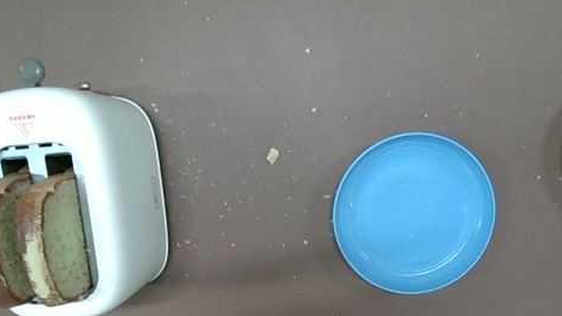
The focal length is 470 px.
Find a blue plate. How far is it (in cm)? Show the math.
Position in the image: (412, 219)
Edge pixels: (356, 271), (472, 154)
Size in the image = √((472 − 356)² + (271 − 154)²) = 165 px
Real size ≈ 19.8 cm
Depth = focal length × real size ÷ size in the image = 470 × 19.8 ÷ 165 = 56.4 cm
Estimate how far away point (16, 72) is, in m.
0.562
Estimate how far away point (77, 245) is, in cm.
42.6
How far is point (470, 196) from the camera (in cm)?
57.3
